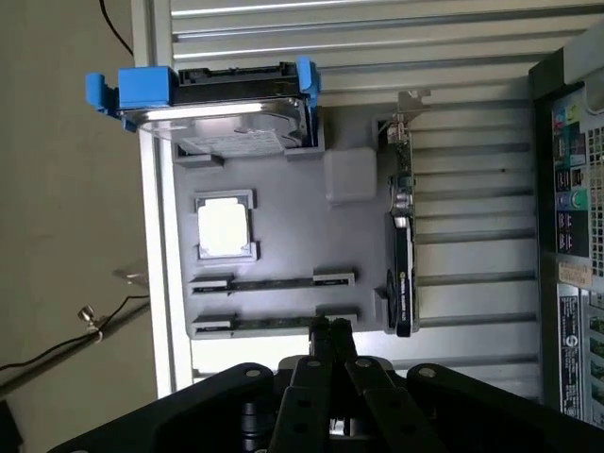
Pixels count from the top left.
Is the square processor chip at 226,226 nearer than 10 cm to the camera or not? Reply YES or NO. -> NO
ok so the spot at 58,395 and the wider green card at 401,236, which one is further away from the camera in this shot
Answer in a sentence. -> Of the spot at 58,395 and the wider green card at 401,236, the camera is farther from the spot at 58,395.
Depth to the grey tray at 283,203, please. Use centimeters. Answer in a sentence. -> The camera is separated from the grey tray at 283,203 by 33.7 cm.
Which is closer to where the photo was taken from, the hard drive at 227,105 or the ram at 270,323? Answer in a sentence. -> Looking at the hard drive at 227,105 and the ram at 270,323, what sits nearer the lens is the hard drive.
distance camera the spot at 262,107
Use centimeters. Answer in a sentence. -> Relative to the camera, the spot at 262,107 sits at a depth of 19.4 cm.
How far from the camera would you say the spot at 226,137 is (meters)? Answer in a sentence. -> Seen from the camera, the spot at 226,137 lies at a depth of 0.246 m.
